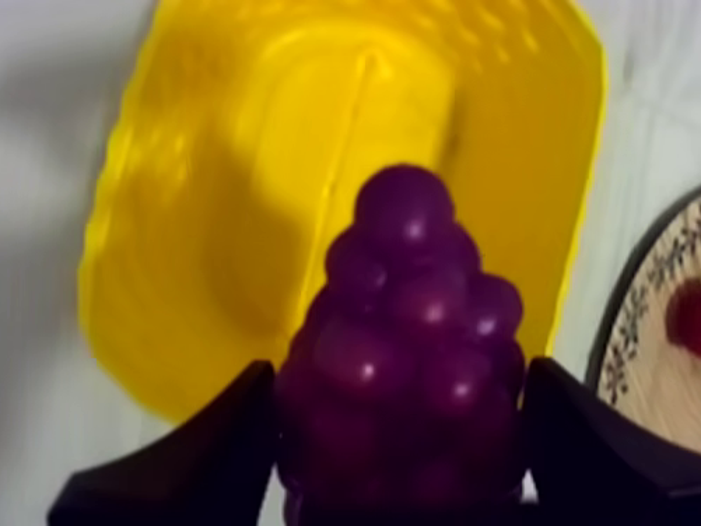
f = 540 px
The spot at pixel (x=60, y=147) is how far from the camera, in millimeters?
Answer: 295 mm.
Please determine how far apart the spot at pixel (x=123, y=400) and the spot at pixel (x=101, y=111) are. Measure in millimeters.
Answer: 177 mm.
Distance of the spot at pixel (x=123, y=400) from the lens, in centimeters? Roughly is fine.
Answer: 31 cm.
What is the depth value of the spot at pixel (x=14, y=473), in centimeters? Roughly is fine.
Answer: 30 cm.
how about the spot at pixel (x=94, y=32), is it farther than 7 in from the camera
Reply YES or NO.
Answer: YES.
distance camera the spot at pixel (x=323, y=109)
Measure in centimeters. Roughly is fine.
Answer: 31 cm.
